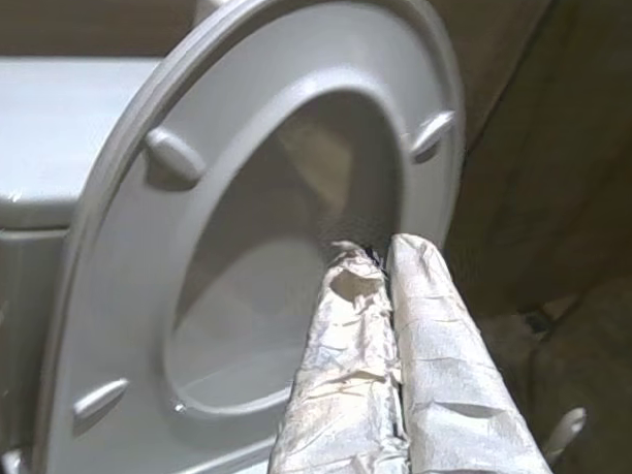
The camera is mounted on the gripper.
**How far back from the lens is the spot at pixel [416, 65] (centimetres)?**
approximately 48.9 centimetres

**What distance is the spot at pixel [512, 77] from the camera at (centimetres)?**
approximately 101.4 centimetres

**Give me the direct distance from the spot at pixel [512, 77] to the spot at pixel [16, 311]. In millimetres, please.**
approximately 786 millimetres

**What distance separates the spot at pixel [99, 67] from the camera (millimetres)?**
approximately 567 millimetres

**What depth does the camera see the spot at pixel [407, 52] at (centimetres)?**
approximately 47.5 centimetres

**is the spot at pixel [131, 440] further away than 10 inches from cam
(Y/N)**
Y

